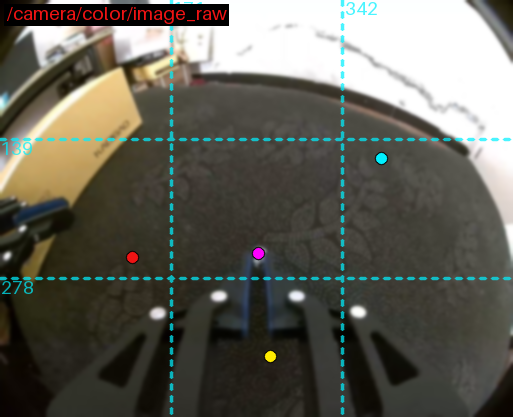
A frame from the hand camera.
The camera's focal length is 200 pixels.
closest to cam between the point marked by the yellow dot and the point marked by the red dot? The point marked by the yellow dot
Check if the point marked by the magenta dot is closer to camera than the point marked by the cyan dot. Yes
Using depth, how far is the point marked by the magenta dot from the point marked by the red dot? 106 mm
